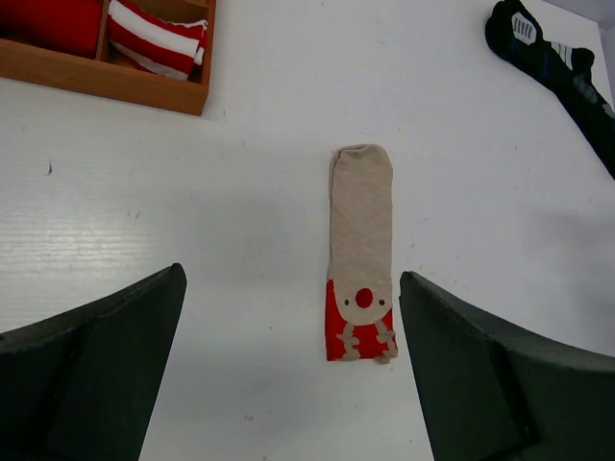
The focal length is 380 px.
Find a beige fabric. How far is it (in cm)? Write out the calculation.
Location: (361, 170)
Endpoints: (360, 145), (360, 325)
Size in the image = 325 - 145 = 180 px
Real size ≈ 19.9 cm
Distance from the camera = focal length · real size / size in the image = 380 · 19.9 / 180 = 42.0 cm
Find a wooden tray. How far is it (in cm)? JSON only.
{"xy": [106, 76], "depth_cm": 31.2}
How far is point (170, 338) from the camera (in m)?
0.136
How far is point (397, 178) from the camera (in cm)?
46.3
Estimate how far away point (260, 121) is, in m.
0.405
